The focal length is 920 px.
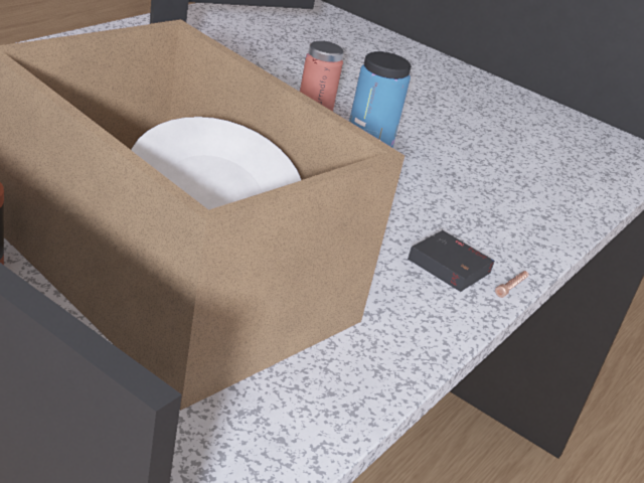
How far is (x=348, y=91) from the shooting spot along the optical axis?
5.283 feet

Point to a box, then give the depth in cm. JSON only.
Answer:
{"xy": [451, 260], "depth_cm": 116.8}

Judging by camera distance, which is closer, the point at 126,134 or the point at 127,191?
the point at 127,191

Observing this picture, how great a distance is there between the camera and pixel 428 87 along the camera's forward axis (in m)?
1.693

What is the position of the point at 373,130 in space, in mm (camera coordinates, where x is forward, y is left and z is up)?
(1378, -78, 167)

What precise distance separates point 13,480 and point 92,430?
12.8 cm

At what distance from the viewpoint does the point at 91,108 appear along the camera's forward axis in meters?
1.100

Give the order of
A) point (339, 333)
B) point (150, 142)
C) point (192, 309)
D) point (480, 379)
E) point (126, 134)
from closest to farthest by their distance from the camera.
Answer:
point (192, 309)
point (150, 142)
point (339, 333)
point (126, 134)
point (480, 379)

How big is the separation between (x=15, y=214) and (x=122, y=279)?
209 mm

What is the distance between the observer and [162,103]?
3.860 feet

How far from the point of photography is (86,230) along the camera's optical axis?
926mm

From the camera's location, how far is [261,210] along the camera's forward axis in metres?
0.819

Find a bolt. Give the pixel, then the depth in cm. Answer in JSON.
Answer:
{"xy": [509, 285], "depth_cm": 116.2}

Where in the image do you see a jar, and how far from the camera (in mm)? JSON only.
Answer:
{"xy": [322, 72], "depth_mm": 1450}

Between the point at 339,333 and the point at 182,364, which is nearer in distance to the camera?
the point at 182,364

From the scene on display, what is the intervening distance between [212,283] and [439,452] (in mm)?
1283

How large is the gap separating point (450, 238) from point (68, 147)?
0.527 meters

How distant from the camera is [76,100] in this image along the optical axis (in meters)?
1.079

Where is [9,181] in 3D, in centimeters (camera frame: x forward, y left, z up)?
(102.0, 34.7, 6.7)

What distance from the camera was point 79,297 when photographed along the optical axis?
38.42 inches
